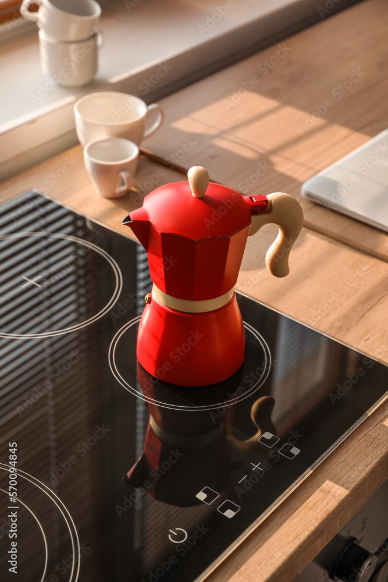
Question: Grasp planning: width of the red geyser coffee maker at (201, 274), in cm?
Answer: 17.9 centimeters

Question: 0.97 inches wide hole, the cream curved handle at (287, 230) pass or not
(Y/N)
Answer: N

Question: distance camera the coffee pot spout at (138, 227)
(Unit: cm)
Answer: 82.0 centimeters

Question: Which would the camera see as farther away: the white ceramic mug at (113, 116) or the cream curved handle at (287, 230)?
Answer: the white ceramic mug

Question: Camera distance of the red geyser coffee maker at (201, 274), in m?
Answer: 0.827 meters

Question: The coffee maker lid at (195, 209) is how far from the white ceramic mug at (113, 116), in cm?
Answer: 48.1 centimeters

